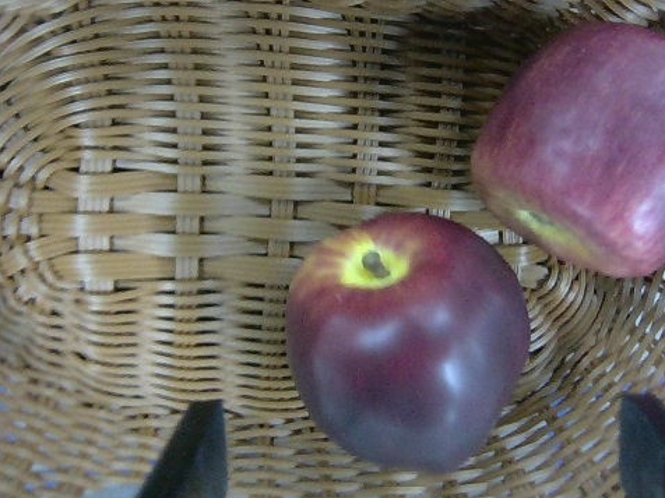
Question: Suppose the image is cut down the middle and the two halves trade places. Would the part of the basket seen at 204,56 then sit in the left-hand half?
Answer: No.

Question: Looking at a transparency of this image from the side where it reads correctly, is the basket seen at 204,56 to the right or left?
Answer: Left.

